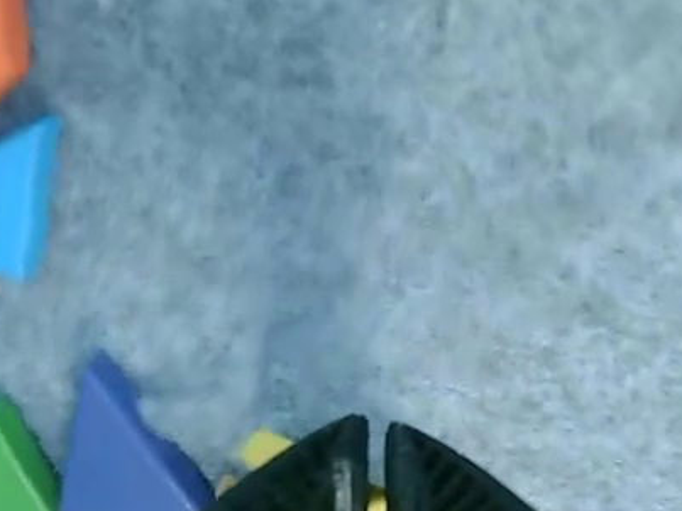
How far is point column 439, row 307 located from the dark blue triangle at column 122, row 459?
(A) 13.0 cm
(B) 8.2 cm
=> (B) 8.2 cm
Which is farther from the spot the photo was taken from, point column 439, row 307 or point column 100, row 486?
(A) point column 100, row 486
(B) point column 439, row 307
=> (A) point column 100, row 486
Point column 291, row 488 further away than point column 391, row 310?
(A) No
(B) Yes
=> (A) No
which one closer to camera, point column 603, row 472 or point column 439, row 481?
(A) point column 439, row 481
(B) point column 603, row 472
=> (A) point column 439, row 481
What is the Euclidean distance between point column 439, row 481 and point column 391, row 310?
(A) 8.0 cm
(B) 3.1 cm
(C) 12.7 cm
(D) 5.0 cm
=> (D) 5.0 cm
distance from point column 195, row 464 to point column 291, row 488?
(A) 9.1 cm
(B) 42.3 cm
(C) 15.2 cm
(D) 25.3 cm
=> (A) 9.1 cm
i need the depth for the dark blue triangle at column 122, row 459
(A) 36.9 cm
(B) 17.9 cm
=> (B) 17.9 cm
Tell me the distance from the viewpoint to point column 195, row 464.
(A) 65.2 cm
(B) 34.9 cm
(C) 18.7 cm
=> (C) 18.7 cm
